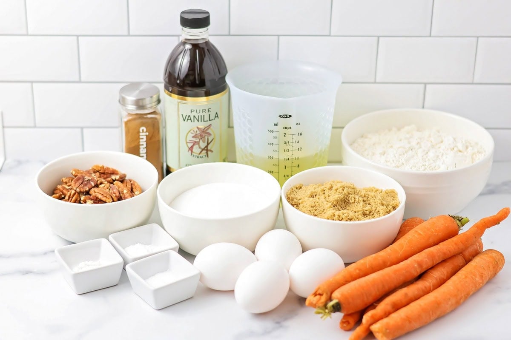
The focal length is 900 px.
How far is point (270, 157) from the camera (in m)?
0.978
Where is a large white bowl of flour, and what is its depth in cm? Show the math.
Pixel: (423, 156)
Opposite edges: (342, 131), (488, 176)
Size in the image = √((488 - 342)² + (176 - 131)²) = 153 px
Actual size ≈ 16.6 cm
Depth = focal length · actual size / size in the image = 900 · 16.6 / 153 = 97.6 cm
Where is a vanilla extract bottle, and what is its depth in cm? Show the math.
Pixel: (196, 96)
Opposite edges: (196, 9), (196, 163)
Size in the image = 163 - 9 = 154 px
Actual size ≈ 16.7 cm
Depth = focal length · actual size / size in the image = 900 · 16.7 / 154 = 97.6 cm
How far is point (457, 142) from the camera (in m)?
1.006
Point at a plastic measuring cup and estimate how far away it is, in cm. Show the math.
Pixel: (282, 115)
Opposite edges: (282, 60), (282, 183)
Size in the image = 183 - 60 = 123 px
Actual size ≈ 13.4 cm
Depth = focal length · actual size / size in the image = 900 · 13.4 / 123 = 98.0 cm
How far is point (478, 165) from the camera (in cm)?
94.4
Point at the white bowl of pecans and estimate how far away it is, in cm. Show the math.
Pixel: (96, 194)
Opposite edges: (38, 201), (157, 184)
Size in the image = √((157 - 38)² + (201 - 184)²) = 120 px
Actual size ≈ 12.2 cm
Depth = focal length · actual size / size in the image = 900 · 12.2 / 120 = 91.5 cm
